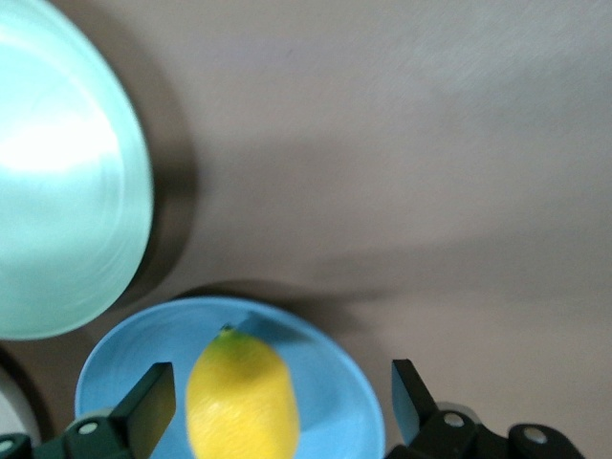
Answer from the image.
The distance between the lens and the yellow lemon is 19.0 centimeters.
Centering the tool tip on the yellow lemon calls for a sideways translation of 2.4 centimeters to the left.
